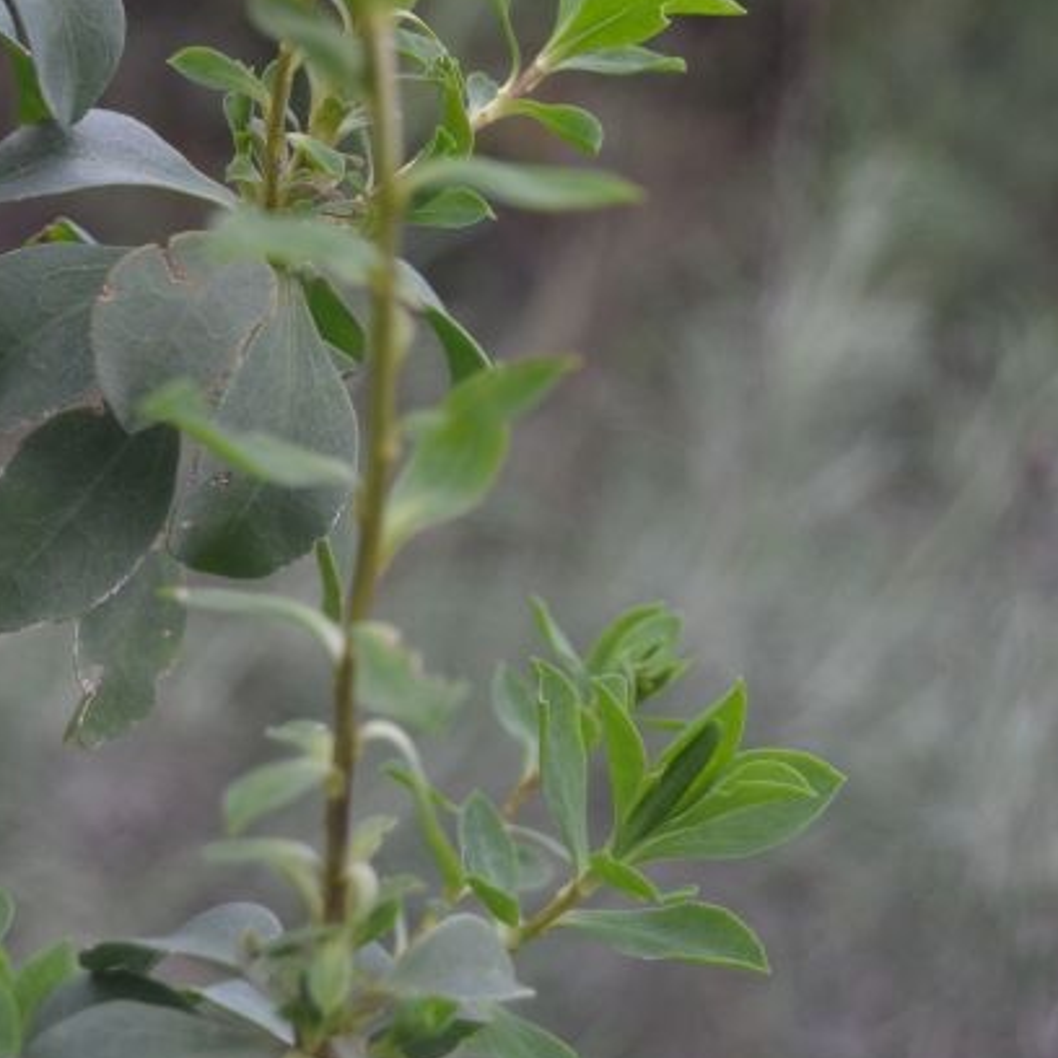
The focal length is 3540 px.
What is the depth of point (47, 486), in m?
0.410
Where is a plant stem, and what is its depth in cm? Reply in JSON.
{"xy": [372, 455], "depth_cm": 32.7}
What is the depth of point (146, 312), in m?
0.404
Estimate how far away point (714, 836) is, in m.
0.417
